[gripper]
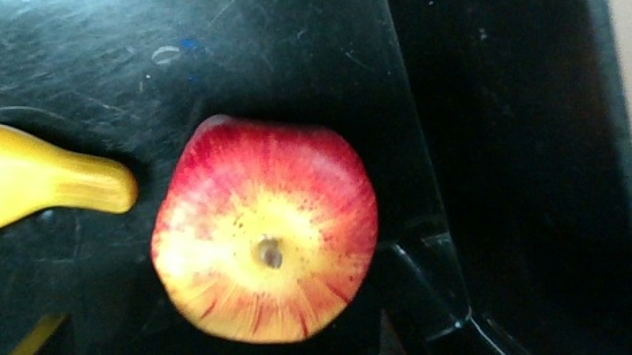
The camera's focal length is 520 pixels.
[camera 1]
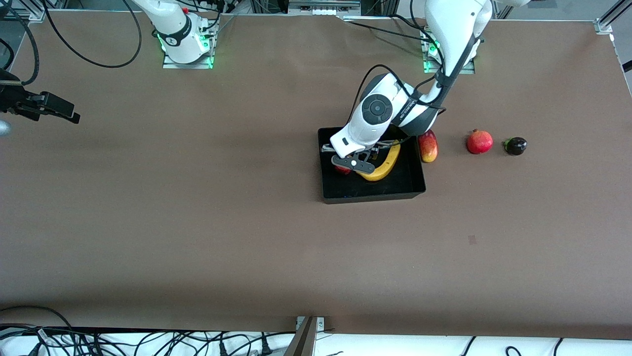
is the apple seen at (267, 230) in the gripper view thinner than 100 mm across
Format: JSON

{"answer": true}

